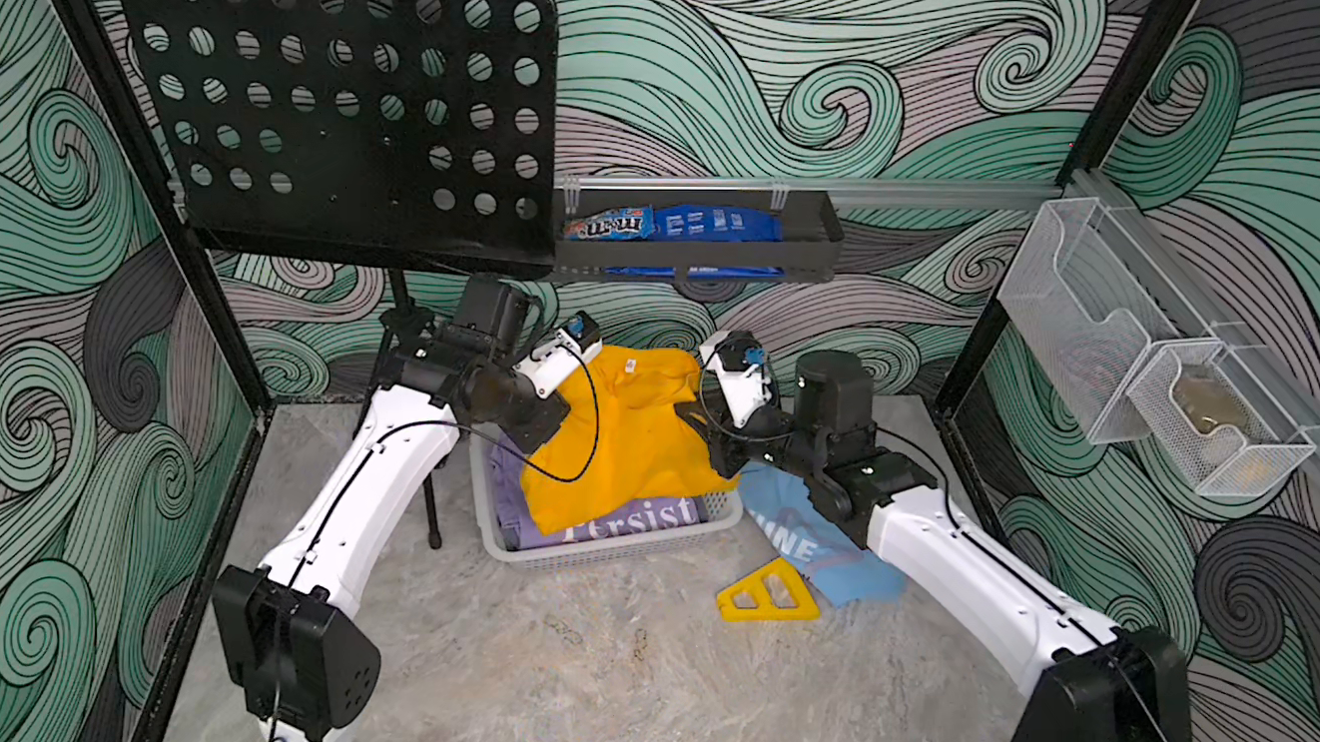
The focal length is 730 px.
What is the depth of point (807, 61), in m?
0.873
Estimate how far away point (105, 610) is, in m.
0.874
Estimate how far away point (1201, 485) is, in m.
0.670
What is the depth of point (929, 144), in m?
0.944
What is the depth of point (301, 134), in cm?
71.1
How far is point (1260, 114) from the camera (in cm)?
72.0
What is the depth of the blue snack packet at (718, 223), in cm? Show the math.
Edge pixels: (654, 223), (781, 223)
Physical size ≈ 16.6 cm
Size in the image = 781 − 654 = 127 px
Depth = focal length × physical size ÷ size in the image = 730 × 16.6 ÷ 127 = 95.4 cm
